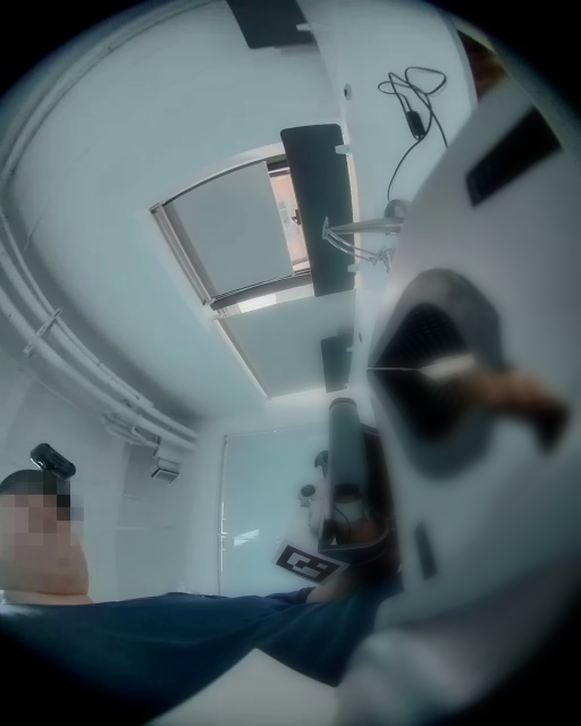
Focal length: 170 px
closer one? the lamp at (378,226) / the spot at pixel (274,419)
the lamp at (378,226)

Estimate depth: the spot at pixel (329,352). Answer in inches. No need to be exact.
53 in

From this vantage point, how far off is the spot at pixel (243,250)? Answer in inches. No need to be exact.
37 in

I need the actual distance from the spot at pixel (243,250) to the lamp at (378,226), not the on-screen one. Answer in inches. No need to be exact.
33 in

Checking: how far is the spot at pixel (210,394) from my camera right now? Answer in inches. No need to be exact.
70 in

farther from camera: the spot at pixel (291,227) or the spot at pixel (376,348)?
the spot at pixel (291,227)

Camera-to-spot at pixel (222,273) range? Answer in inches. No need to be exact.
41 in

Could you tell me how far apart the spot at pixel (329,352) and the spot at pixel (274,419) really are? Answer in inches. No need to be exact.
47 in

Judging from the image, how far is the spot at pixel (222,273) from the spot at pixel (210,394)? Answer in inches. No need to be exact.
50 in

